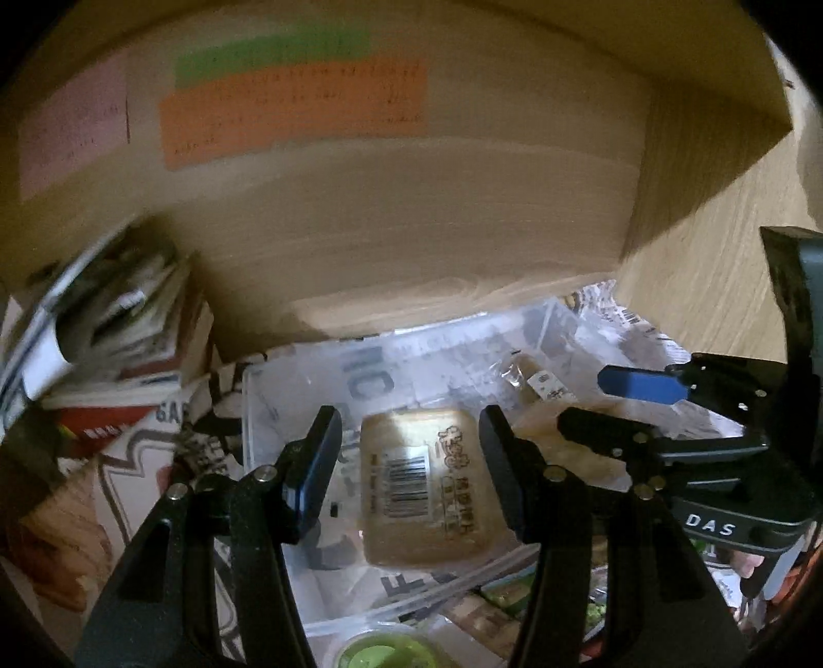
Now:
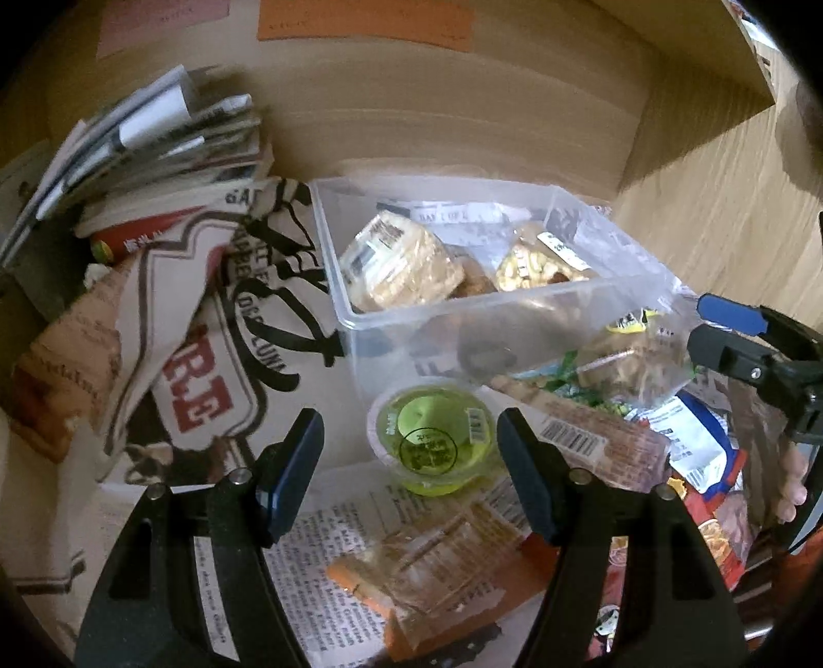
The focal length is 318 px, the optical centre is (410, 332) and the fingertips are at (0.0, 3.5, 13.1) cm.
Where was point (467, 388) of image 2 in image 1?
[421, 627]
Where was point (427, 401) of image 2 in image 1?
[374, 651]
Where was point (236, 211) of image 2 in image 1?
[168, 431]
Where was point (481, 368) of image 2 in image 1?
[452, 573]
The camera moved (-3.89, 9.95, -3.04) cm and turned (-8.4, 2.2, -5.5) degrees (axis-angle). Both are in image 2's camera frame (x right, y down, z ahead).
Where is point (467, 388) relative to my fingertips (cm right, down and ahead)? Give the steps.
Match in image 1: (421, 627)
Lens distortion: too large to triangulate
Depth by eye ≈ 14.1 cm
Right of the camera = (x - centre x) · depth / focal length = (467 - 410) · 14.1 / 318 = 2.5 cm
Down from the camera = (y - centre y) · depth / focal length = (388 - 332) · 14.1 / 318 = 2.5 cm
From the fingertips = (right, down, depth) - fingertips = (2.5, 2.5, 14.1) - (0.0, 3.5, 13.1) = (2.5, -1.0, 1.0) cm
If I closed now, would that point be between the fingertips? maybe
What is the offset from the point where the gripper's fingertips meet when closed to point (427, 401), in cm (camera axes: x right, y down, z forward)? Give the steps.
Match in image 1: (374, 651)
Lens distortion: too large to triangulate
Depth by eye ≈ 13.6 cm
Right of the camera = (x - centre x) · depth / focal length = (427 - 410) · 13.6 / 318 = 0.7 cm
Down from the camera = (y - centre y) · depth / focal length = (401 - 332) · 13.6 / 318 = 3.0 cm
From the fingertips = (right, down, depth) - fingertips = (0.7, 3.0, 13.6) - (0.0, 3.5, 13.1) = (0.7, -0.5, 0.5) cm
If I closed now, would that point be between the fingertips? maybe
